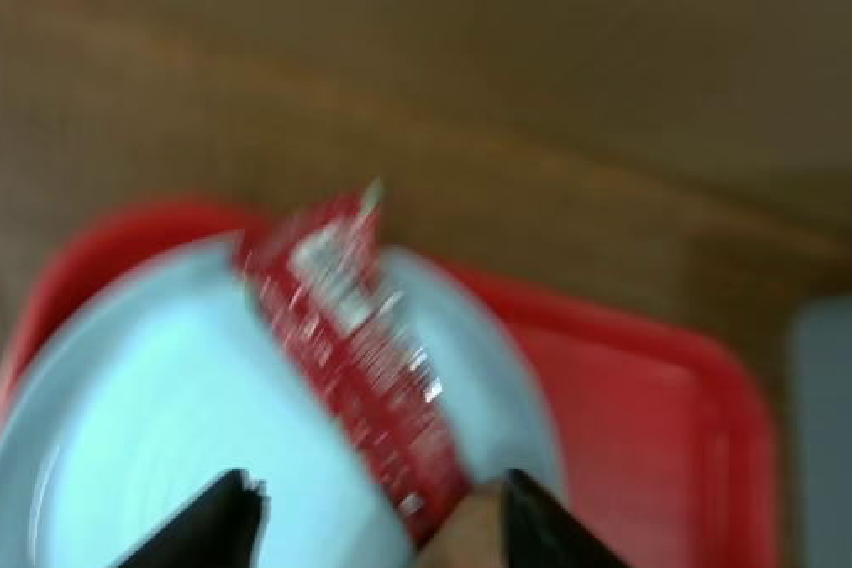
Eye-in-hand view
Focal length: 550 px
Question: If this photo were flipped vertically, which side would the light blue plate @ [165, 400] be on, right or left?
(A) right
(B) left
Answer: (B) left

Question: To bring the light blue plate @ [165, 400] to the middle of the view, should the viewport pan right or left?
(A) right
(B) left
Answer: (B) left

